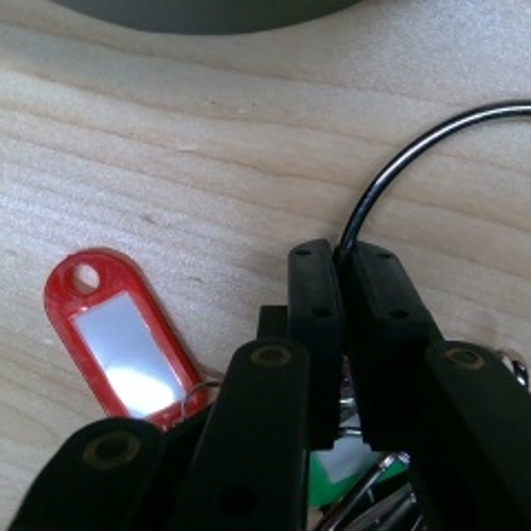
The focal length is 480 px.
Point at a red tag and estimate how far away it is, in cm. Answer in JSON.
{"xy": [120, 337], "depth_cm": 10.8}
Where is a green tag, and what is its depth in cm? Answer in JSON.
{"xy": [339, 463], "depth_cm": 9.9}
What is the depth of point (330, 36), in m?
0.10
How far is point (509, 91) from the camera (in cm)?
9.8
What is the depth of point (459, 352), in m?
0.07
